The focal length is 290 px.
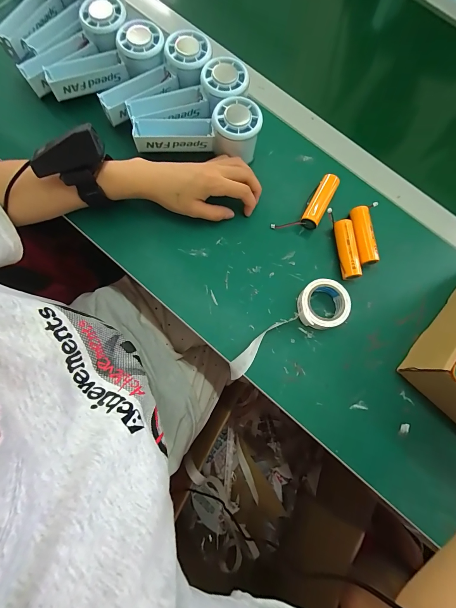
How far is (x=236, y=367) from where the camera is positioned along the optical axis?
1.084 ft

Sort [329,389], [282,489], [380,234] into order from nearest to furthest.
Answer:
1. [329,389]
2. [380,234]
3. [282,489]

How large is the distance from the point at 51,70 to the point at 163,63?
5.43 inches

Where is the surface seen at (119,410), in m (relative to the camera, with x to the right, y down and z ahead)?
(-0.090, 0.088, 0.243)

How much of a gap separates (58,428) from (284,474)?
0.72m

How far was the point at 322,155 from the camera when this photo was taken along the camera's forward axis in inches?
15.75

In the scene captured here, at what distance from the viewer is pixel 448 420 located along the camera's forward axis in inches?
12.89

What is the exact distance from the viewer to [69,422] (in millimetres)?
221

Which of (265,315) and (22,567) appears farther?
(265,315)

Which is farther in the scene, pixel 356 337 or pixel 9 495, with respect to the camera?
pixel 356 337

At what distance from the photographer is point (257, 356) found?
0.34 m

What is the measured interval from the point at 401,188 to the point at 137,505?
449mm

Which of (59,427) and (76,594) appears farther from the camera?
(59,427)

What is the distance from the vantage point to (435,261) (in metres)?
0.37

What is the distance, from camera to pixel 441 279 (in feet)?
1.20

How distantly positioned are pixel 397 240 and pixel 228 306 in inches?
9.00

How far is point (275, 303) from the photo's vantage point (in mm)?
351

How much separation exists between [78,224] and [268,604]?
41.6 centimetres

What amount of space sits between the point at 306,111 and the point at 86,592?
1.715 feet

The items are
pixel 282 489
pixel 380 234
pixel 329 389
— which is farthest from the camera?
pixel 282 489

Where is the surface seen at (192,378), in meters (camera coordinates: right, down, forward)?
(-0.060, 0.127, 0.502)

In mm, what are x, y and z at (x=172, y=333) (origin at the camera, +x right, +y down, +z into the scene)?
(-96, 52, 512)

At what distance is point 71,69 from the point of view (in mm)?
370
